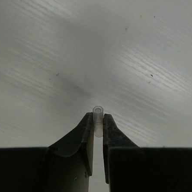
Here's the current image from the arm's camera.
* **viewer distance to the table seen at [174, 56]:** 16.7 centimeters
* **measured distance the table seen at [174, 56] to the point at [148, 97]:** 4.8 centimeters
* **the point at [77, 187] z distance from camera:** 6.6 centimeters
